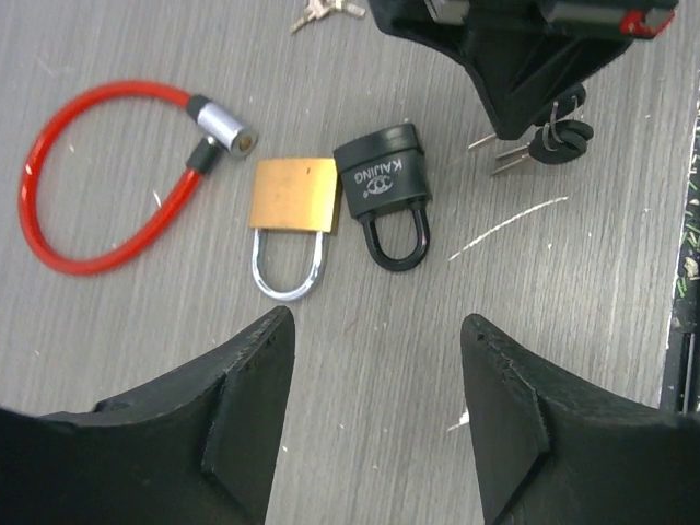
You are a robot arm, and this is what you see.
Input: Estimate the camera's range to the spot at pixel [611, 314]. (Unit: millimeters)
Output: 256 millimeters
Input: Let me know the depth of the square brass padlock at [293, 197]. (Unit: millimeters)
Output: 327 millimeters
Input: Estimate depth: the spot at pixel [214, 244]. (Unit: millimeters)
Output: 370 millimeters
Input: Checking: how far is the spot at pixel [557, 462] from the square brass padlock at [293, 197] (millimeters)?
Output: 281 millimeters
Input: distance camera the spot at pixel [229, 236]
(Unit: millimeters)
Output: 366 millimeters
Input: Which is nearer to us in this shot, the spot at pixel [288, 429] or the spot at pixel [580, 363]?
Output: The spot at pixel [580, 363]
